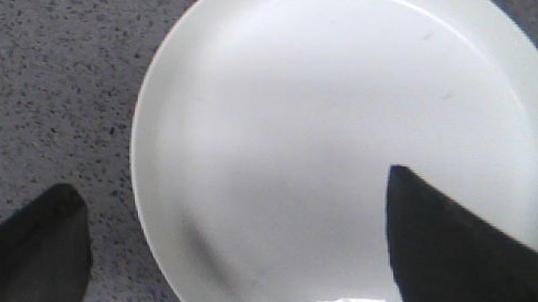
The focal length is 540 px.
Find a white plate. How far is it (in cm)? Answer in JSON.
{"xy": [332, 66], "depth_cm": 25.6}
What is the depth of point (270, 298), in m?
0.225
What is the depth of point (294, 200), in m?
0.238
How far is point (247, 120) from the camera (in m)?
0.251
